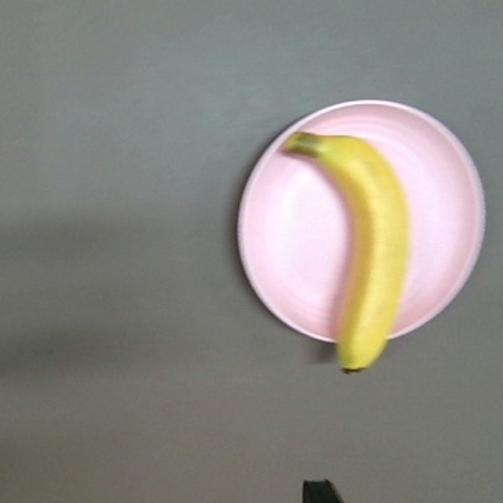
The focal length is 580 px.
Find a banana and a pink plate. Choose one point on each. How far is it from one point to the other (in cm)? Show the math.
Banana: pixel (368, 183), depth ≈ 43.9 cm
Pink plate: pixel (292, 220), depth ≈ 48.0 cm
Gap in the image plane ≈ 5.5 cm
Depth gap = 48.0 - 43.9 = 4.1 cm
Distance = √(gap in the image plane² + depth gap²) = √(5.5² + 4.1²) = 6.9 cm
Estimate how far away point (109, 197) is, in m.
0.477
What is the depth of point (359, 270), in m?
0.458
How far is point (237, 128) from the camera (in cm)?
46.9
